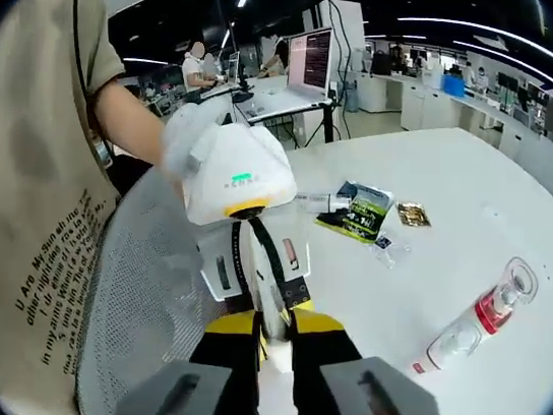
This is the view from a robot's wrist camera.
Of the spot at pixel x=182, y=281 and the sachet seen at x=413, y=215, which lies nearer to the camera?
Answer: the spot at pixel x=182, y=281
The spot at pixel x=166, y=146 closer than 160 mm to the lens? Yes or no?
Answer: yes
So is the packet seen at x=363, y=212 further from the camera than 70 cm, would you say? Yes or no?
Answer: no
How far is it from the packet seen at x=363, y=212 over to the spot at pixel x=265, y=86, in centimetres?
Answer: about 239.3 cm
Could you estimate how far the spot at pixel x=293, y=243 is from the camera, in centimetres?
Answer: about 17.1 cm
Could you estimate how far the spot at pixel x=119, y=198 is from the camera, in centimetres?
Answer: about 24.0 cm
